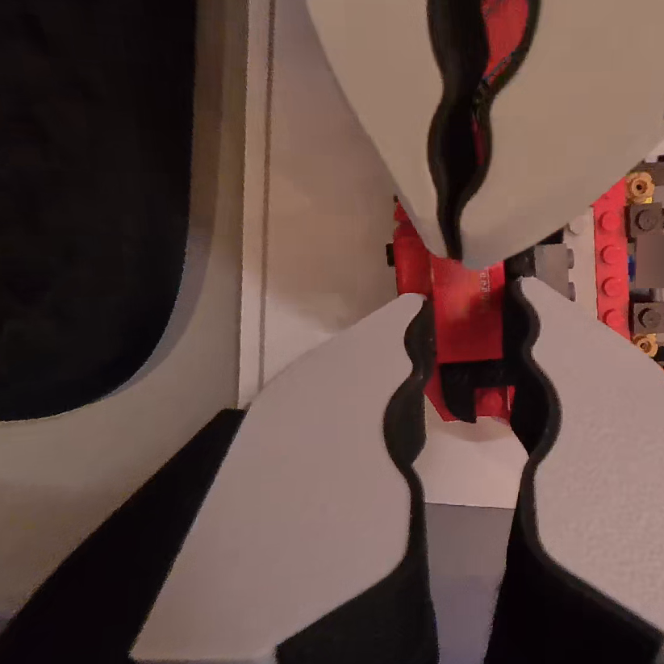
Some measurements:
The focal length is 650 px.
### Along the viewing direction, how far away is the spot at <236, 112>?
17.8 cm

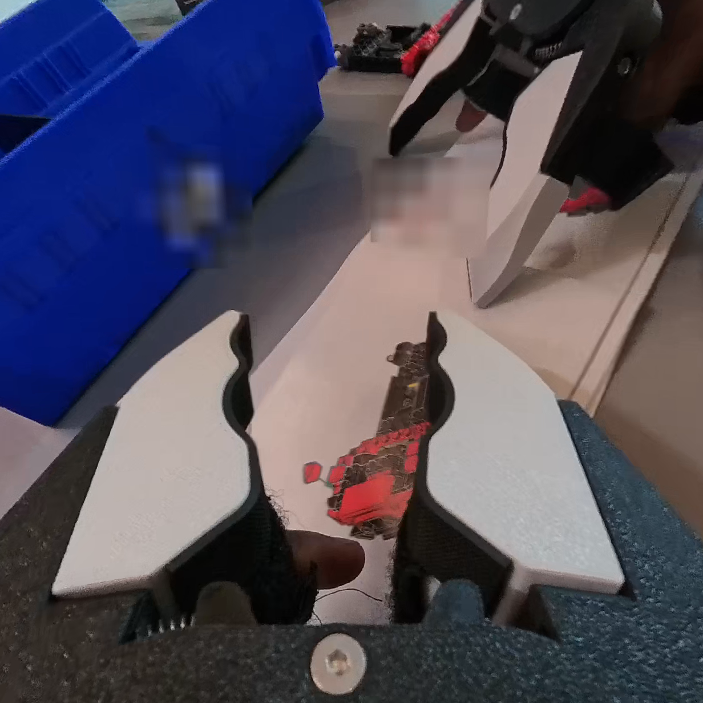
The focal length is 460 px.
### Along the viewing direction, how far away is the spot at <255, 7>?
23.7 cm

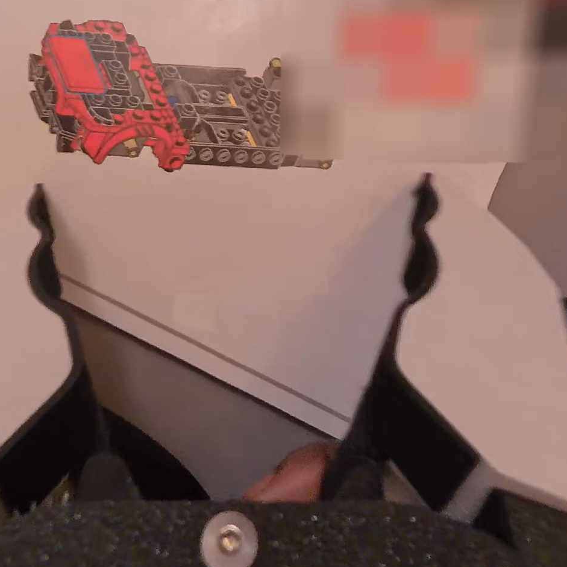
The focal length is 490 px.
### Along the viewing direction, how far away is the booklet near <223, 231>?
13.9 cm

